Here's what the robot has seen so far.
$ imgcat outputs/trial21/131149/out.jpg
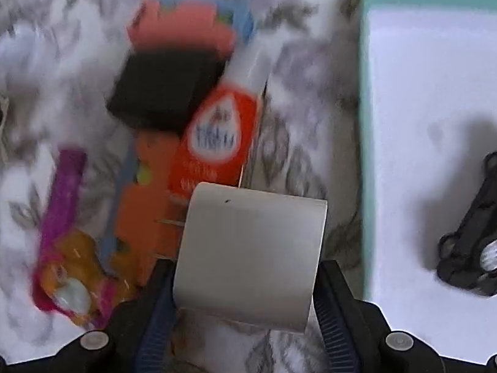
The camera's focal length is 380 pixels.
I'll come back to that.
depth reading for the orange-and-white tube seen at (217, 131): 15 centimeters
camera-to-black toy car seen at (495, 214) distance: 12 centimeters
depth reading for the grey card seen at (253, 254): 11 centimeters
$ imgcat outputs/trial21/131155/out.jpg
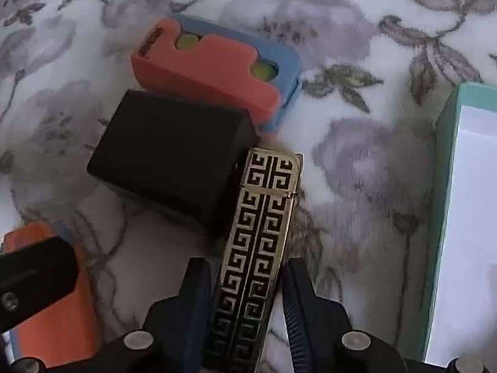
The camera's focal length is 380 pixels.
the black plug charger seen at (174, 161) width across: 4 centimeters
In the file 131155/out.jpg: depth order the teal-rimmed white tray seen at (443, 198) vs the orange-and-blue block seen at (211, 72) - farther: the orange-and-blue block
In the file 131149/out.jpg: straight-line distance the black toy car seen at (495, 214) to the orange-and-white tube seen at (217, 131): 11 centimeters
